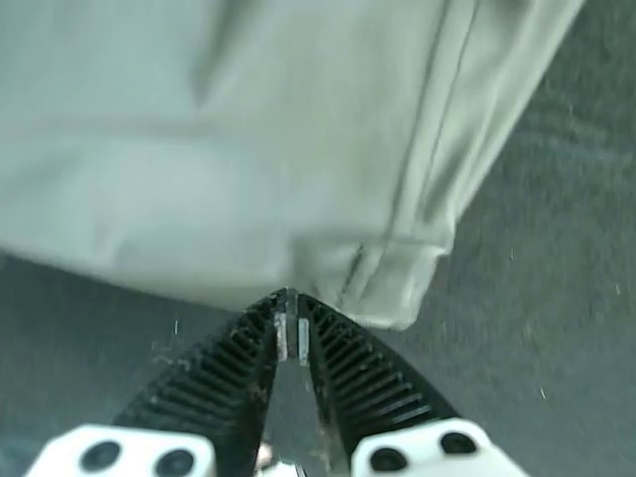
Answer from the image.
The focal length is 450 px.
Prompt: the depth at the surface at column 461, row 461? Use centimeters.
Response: 7.3 centimeters

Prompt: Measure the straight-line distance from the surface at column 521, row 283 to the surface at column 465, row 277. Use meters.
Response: 0.022 meters

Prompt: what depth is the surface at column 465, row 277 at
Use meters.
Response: 0.180 meters

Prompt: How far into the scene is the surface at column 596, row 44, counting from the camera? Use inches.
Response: 5.2 inches

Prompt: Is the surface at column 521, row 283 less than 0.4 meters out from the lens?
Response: yes

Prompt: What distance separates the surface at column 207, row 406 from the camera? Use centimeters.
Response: 8.6 centimeters

